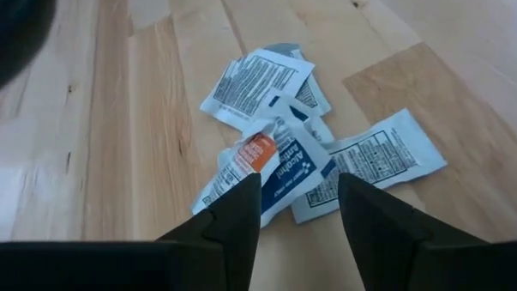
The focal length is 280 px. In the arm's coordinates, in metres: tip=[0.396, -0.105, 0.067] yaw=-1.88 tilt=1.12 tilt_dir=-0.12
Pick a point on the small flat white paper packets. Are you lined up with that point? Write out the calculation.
Small flat white paper packets: at (300, 149)
Going straight down, the gripper lands at: (306, 195)
Offset right in the picture ≈ 0.001 m
Offset up in the picture ≈ 0.018 m
Picture right, in the arm's axes = (cos(yaw), sin(yaw)) = (cos(-1.88), sin(-1.88)) = (-0.304, -0.953)
Picture up, in the arm's axes = (-sin(yaw), cos(yaw)) = (0.953, -0.304)
Move = offset right × picture right + offset up × picture up = 0.001 × (-0.304, -0.953) + 0.018 × (0.953, -0.304) = (0.017, -0.006) m
Target = tip + move = (0.396, -0.105) + (0.017, -0.006) = (0.413, -0.111) m
Distance to move = √(0.017² + (-0.006)²) = 0.018 m
Lined up (within 0.02 m)? 0.018 < 0.02, so yes
